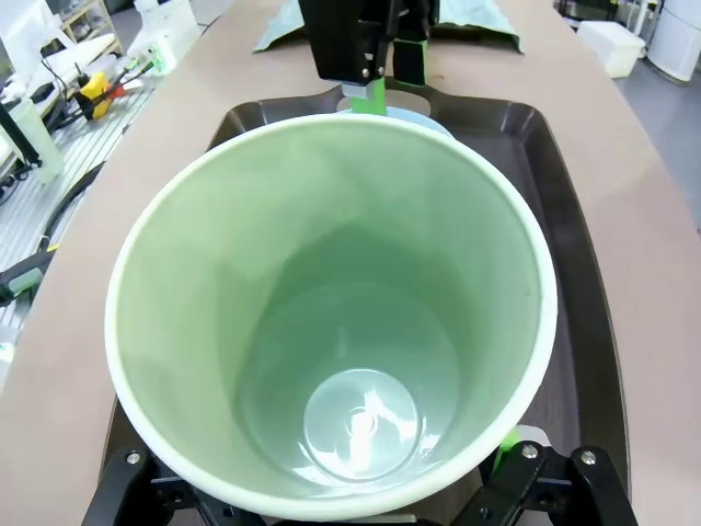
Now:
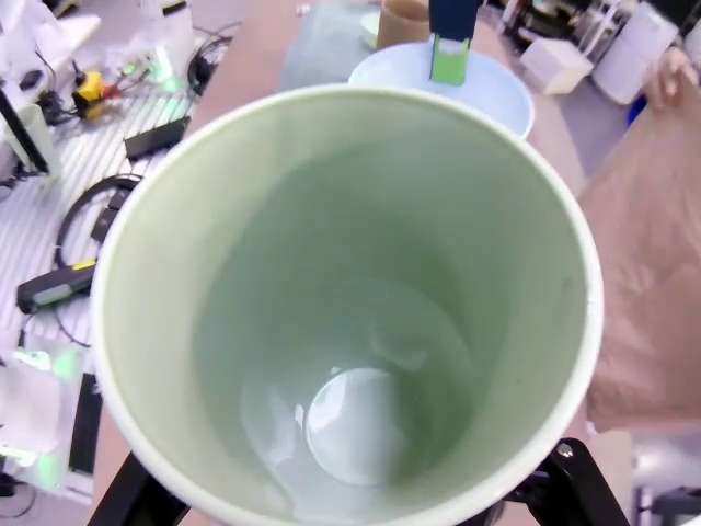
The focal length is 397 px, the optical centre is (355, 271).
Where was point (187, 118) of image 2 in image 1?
hidden
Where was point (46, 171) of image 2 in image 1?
[38, 163]
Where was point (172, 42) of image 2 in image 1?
[173, 31]
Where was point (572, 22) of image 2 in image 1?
[614, 1]
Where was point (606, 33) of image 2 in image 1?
[650, 11]
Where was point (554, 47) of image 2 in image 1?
[603, 28]
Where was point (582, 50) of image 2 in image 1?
[631, 31]
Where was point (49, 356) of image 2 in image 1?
[12, 346]
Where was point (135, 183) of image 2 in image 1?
hidden
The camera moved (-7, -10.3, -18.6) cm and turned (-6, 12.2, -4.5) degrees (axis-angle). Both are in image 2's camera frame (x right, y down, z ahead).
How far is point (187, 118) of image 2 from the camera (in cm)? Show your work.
In image 1: hidden, so can't triangulate
Depth ~ 72.6 cm
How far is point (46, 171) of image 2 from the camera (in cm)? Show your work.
In image 1: (38, 163)
Lens distortion: too large to triangulate
Depth ~ 54.6 cm
